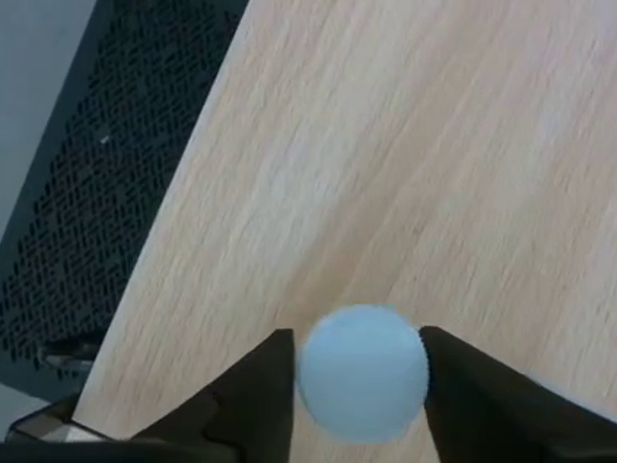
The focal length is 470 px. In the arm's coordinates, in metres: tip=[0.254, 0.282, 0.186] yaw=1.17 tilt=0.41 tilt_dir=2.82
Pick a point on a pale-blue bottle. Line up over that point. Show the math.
Pale-blue bottle: at (365, 371)
Where the gripper would land: (355, 351)
Offset right in the picture ≈ 0.000 m
Offset up in the picture ≈ -0.001 m
Picture right, in the arm's axes = (cos(yaw), sin(yaw)) = (cos(1.17), sin(1.17)) = (0.390, 0.921)
Picture up, in the arm's axes = (-sin(yaw), cos(yaw)) = (-0.921, 0.390)
Move = offset right × picture right + offset up × picture up = 0.000 × (0.390, 0.921) + (-0.001) × (-0.921, 0.390) = (0.001, 0.000) m
Target = tip + move = (0.254, 0.282) + (0.001, 0.000) = (0.255, 0.282) m
Length of the move = √(0.001² + 0.000²) = 0.001 m
Lined up before the move (within 0.02 m)? 0.001 < 0.02, so yes
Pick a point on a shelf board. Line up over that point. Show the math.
Shelf board: at (483, 175)
Where the gripper would land: (355, 351)
Offset right in the picture ≈ 0.044 m
Offset up in the picture ≈ 0.051 m
Picture right, in the arm's axes = (cos(yaw), sin(yaw)) = (cos(1.17), sin(1.17)) = (0.390, 0.921)
Picture up, in the arm's axes = (-sin(yaw), cos(yaw)) = (-0.921, 0.390)
Move = offset right × picture right + offset up × picture up = 0.044 × (0.390, 0.921) + 0.051 × (-0.921, 0.390) = (-0.030, 0.060) m
Target = tip + move = (0.254, 0.282) + (-0.030, 0.060) = (0.224, 0.342) m
Length of the move = √((-0.030)² + 0.060²) = 0.067 m
Lined up before the move (within 0.02 m)? 0.067 ≥ 0.02, so no
